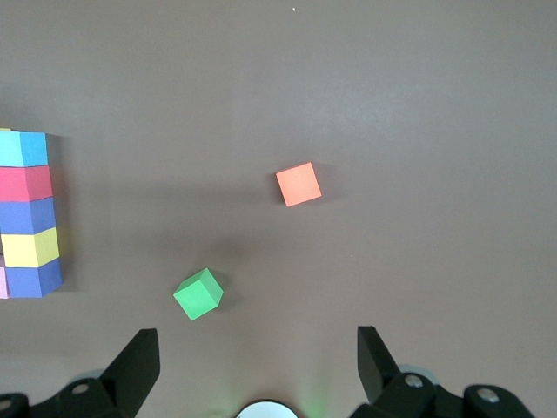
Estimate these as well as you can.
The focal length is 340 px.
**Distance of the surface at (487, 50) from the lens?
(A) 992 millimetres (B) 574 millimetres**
(B) 574 millimetres

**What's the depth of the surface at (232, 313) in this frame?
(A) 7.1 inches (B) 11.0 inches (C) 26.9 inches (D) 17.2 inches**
(C) 26.9 inches

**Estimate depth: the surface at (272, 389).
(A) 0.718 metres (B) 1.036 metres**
(A) 0.718 metres

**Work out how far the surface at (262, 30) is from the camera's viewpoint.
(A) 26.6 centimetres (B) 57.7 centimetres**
(B) 57.7 centimetres

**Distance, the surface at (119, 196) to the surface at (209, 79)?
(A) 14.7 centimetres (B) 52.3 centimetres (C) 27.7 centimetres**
(C) 27.7 centimetres

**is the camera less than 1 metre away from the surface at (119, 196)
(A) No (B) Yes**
(B) Yes

